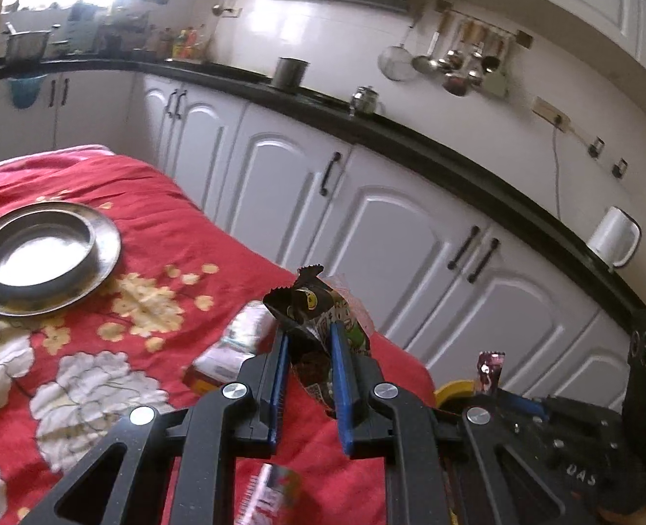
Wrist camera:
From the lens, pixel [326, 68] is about 1.237m away.
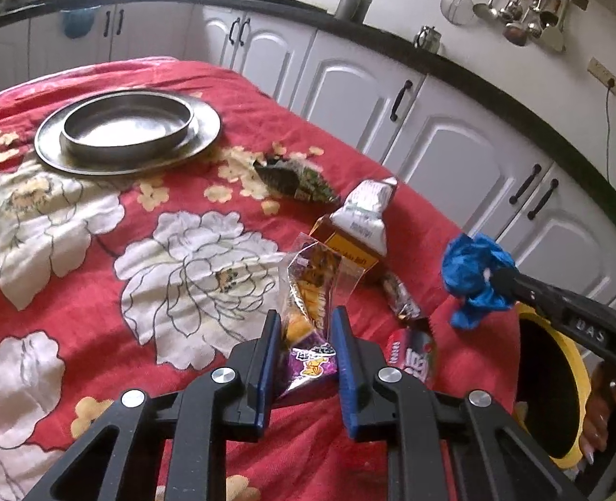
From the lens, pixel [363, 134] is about 0.842m away.
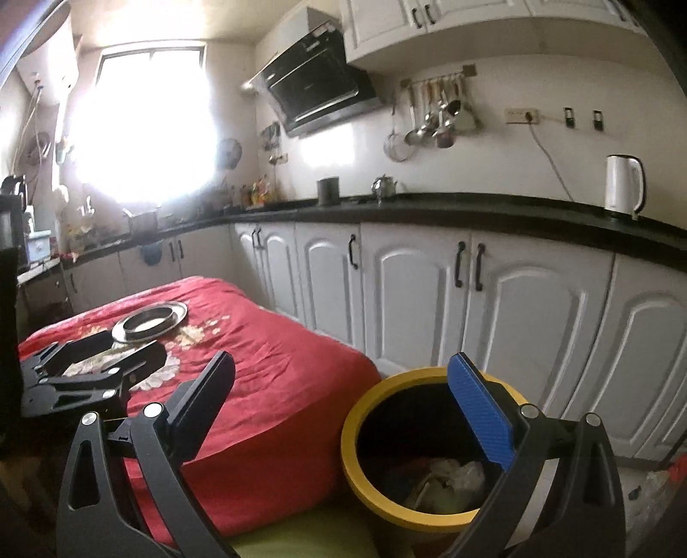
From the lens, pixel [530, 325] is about 0.554m away.
